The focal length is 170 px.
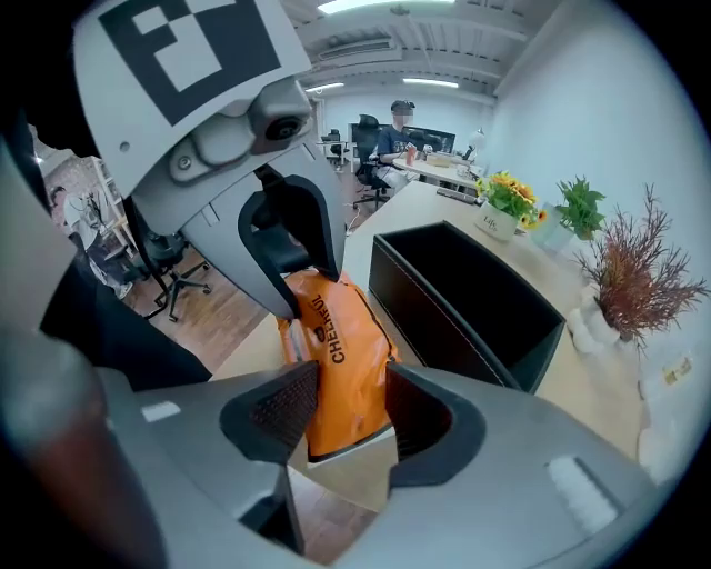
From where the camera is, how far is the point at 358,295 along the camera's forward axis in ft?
0.447

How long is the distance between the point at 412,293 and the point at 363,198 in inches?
95.57

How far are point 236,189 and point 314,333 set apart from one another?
0.104 m

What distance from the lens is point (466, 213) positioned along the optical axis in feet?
1.586

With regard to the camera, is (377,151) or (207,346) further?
(377,151)

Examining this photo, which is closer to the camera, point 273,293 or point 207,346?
point 273,293

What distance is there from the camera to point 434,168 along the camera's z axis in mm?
1116

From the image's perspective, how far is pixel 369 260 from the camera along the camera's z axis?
30.6 cm

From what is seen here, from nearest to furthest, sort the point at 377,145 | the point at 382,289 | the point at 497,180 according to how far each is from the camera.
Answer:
the point at 382,289
the point at 497,180
the point at 377,145

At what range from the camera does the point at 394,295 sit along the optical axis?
0.187 metres

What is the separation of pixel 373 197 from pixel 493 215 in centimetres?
205.8

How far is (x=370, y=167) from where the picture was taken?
5.392ft

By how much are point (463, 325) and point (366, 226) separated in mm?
339

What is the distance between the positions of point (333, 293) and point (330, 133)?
5127mm

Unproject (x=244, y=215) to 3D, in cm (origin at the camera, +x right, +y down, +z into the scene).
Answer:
(-5.8, -3.3, 7.4)

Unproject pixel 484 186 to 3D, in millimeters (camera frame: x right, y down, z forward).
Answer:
(363, -261, 361)

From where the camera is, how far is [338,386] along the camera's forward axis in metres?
0.094

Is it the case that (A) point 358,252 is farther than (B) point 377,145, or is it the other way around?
(B) point 377,145

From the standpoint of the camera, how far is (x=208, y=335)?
0.946 metres

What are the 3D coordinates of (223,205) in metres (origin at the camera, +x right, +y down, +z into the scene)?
(-0.064, -0.036, 0.064)

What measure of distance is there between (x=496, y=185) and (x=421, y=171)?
2.817 ft

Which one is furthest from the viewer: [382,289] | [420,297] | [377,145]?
[377,145]

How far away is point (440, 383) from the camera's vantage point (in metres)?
0.064
